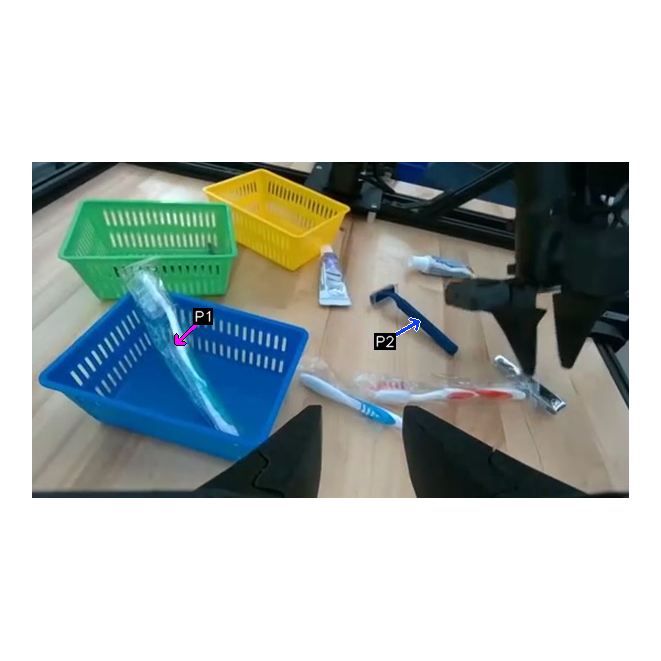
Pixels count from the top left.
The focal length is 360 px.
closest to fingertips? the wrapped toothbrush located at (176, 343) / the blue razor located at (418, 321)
the wrapped toothbrush

